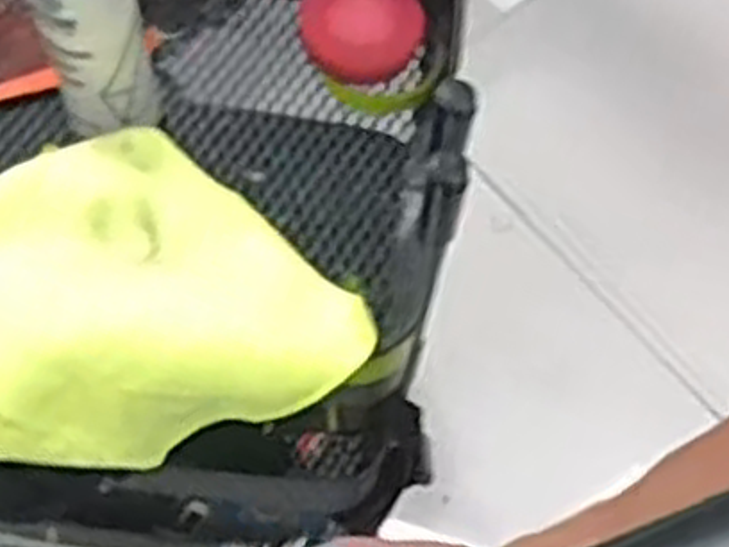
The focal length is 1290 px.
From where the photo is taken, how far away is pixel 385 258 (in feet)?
2.685

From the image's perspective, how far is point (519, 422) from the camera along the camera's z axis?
1.592 metres

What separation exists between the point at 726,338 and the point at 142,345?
1.531 meters

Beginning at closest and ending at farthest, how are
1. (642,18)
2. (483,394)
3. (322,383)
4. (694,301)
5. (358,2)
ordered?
(322,383) < (358,2) < (483,394) < (642,18) < (694,301)

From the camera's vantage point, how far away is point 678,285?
202.9 cm

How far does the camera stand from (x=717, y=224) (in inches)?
79.13

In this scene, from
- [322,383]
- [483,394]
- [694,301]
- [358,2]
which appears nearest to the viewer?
[322,383]

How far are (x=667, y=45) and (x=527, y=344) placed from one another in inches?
21.58

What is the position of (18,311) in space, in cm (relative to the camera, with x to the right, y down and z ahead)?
(-18.4, 2.0, 68.7)

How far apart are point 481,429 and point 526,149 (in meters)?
0.502

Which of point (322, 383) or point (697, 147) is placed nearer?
point (322, 383)

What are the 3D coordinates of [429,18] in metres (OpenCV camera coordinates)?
(0.045, -0.176, 0.887)

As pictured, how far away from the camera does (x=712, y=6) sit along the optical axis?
181.8cm

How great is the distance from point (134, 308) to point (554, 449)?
0.985 meters

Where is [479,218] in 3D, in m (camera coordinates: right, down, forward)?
(0.142, -0.067, 1.585)

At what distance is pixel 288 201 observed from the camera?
0.842 metres

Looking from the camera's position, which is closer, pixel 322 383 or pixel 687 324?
pixel 322 383

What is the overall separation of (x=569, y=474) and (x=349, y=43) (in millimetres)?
899

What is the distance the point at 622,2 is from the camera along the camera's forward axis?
1805 millimetres

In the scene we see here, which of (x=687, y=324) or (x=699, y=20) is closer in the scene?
(x=699, y=20)

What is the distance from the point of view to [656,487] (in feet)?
1.392

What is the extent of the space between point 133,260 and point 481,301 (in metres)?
0.900

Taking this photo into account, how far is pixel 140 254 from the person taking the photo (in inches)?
28.48
